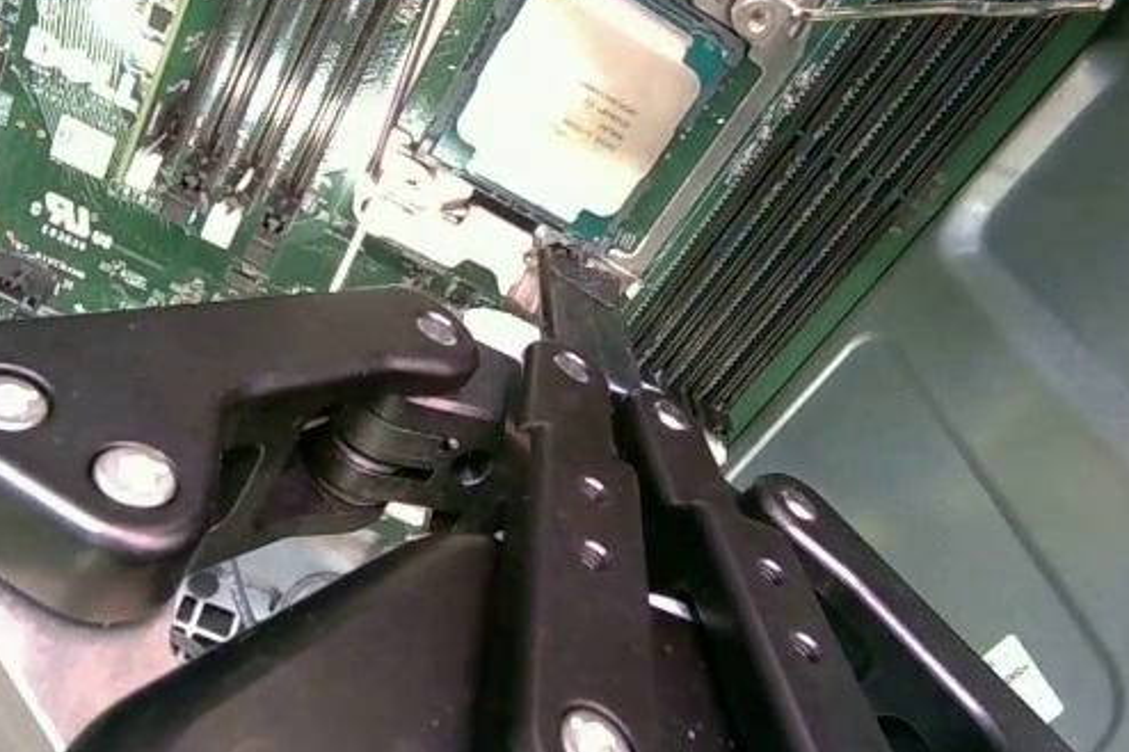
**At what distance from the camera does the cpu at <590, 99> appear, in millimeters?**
195

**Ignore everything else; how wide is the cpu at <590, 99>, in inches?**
1.7

